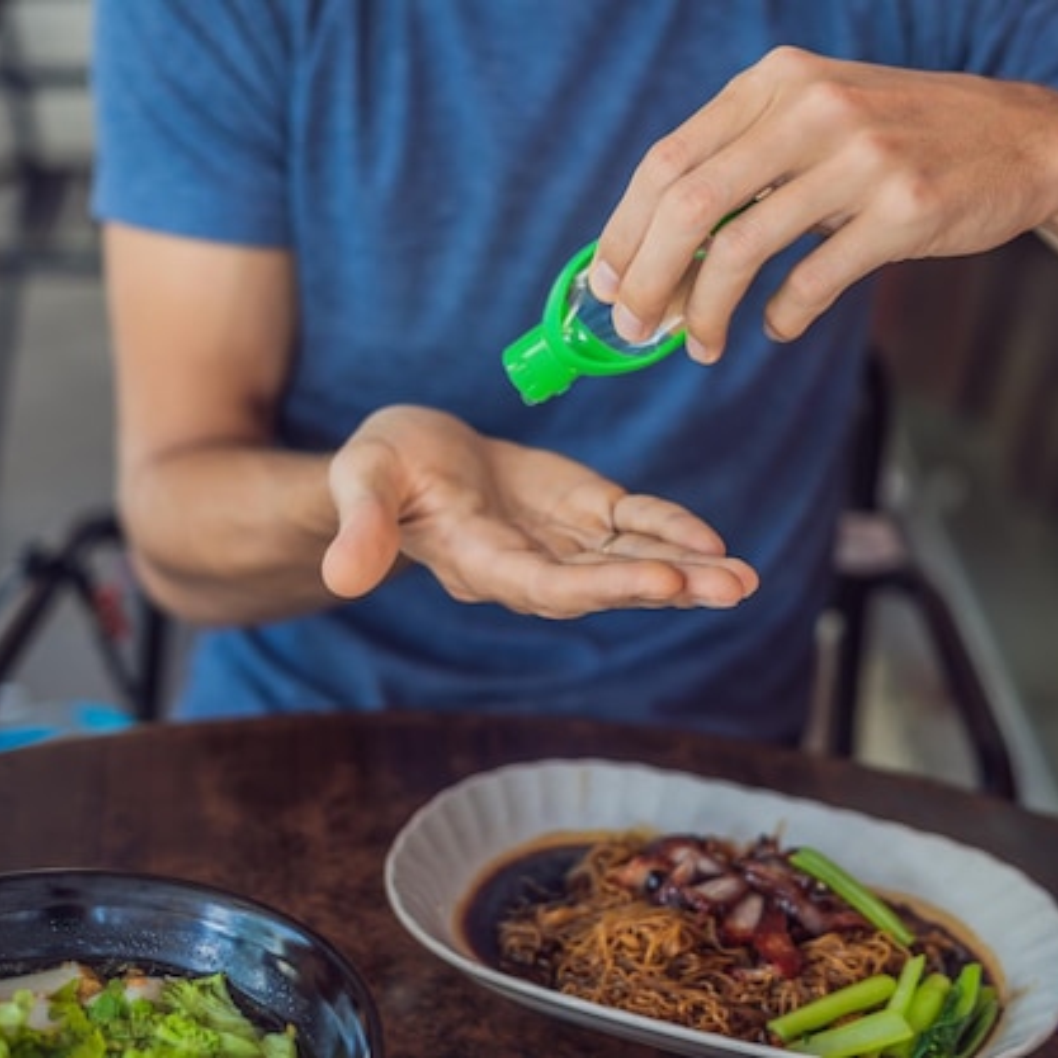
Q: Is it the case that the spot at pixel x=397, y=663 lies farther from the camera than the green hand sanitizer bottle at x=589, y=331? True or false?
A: true
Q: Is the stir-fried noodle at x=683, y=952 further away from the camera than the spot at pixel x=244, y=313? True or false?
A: false
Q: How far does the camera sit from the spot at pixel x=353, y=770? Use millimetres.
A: 1068mm
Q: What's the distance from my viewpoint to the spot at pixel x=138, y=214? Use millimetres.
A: 1182mm
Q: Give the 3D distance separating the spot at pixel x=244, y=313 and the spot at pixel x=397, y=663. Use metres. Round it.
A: 0.18m
